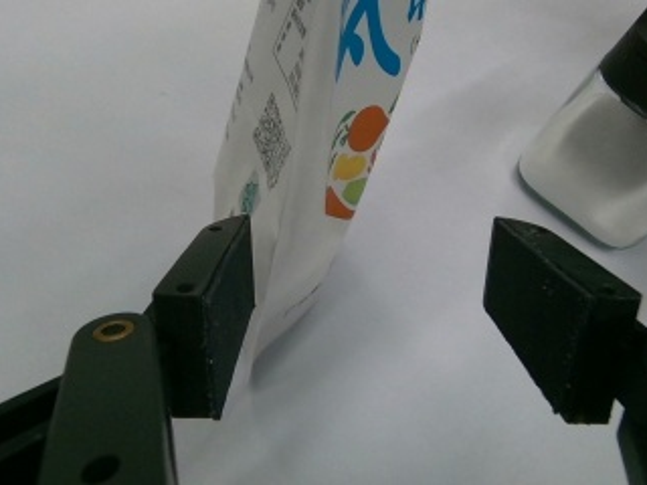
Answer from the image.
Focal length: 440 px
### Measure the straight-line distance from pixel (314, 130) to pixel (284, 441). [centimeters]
9.8 centimeters.

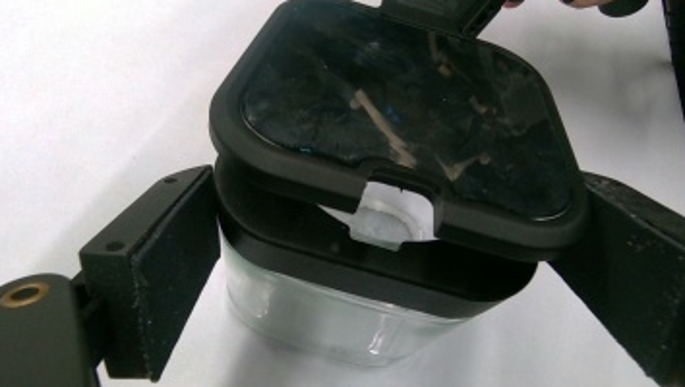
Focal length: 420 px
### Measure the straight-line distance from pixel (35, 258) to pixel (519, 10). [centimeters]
32.0 centimeters.

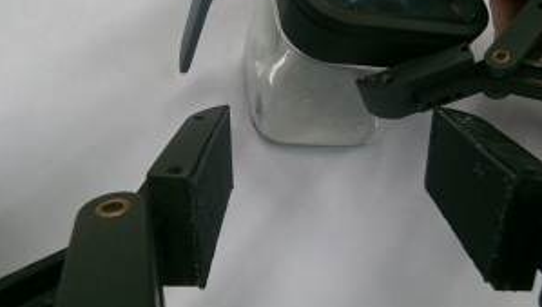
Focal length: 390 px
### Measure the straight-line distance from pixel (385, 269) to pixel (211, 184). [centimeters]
11.6 centimeters.

